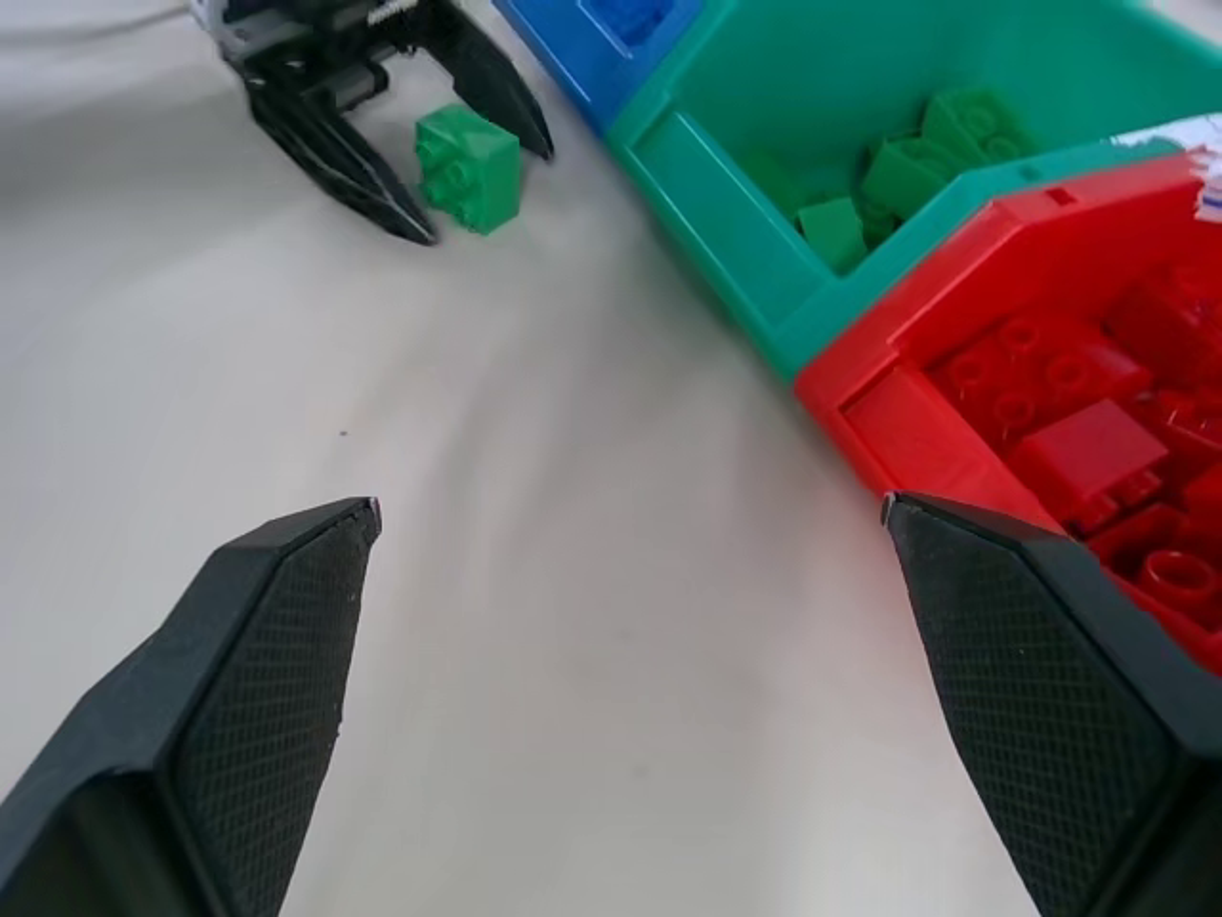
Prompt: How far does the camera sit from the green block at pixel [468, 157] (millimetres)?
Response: ~241 millimetres

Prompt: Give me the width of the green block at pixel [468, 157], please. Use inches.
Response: ~1.3 inches

